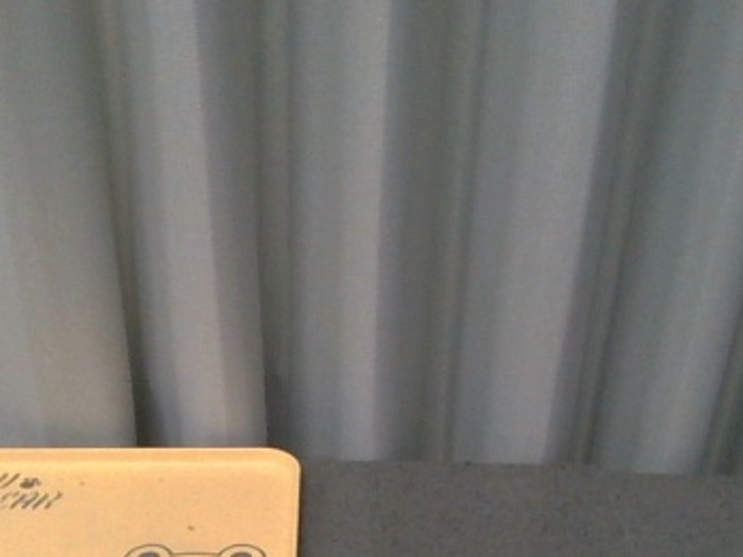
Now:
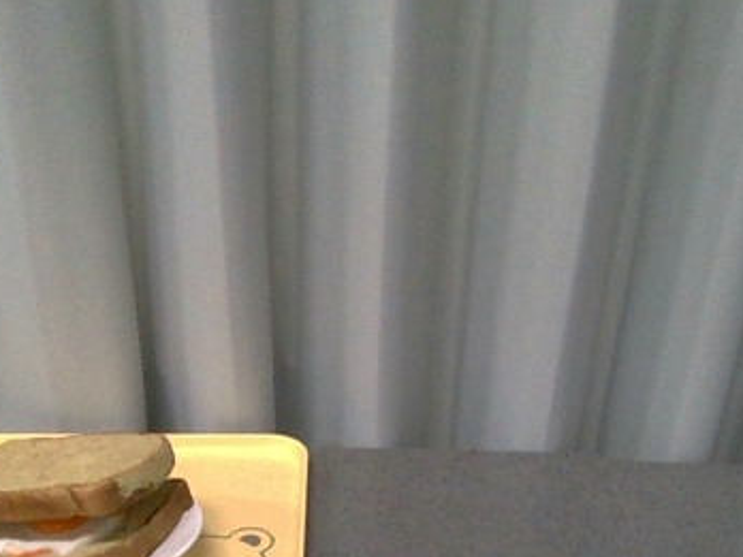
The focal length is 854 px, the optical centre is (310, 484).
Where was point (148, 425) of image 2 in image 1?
[137, 438]
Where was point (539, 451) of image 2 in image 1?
[535, 463]
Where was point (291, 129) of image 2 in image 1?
[281, 137]
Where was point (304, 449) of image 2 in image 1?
[296, 462]
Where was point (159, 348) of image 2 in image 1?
[148, 360]
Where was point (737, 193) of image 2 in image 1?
[734, 201]
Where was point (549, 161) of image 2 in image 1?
[544, 169]
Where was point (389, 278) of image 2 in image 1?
[382, 288]
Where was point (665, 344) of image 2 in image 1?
[661, 354]
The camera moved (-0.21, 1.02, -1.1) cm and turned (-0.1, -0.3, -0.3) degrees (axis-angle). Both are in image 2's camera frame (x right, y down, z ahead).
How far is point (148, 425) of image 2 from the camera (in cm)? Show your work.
Match in image 1: (137, 438)
Lens distortion: small
Corrected for the turn = (137, 438) rotated by (0.1, 0.3, 0.3) degrees = (142, 436)
Parallax in y = 436 - 425 = 11 px
Pixels from centre = 436 - 484 = -48 px
Depth = (focal length * move down - pixels from centre * move ahead) / parallax = (854 * 1.02 - (-48) * (-1.1)) / 11 = (871.08 - 52.8) / 11 = 818.28 / 11 = 74.4 cm
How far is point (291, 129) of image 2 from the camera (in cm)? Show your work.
Match in image 1: (281, 137)
Lens distortion: small
Corrected for the turn = (281, 137) rotated by (0.1, 0.3, 0.3) degrees = (287, 135)
Parallax in y = 135 - 129 = 6 px, too small to triangulate
Depth by eye ≈ 63.3 cm
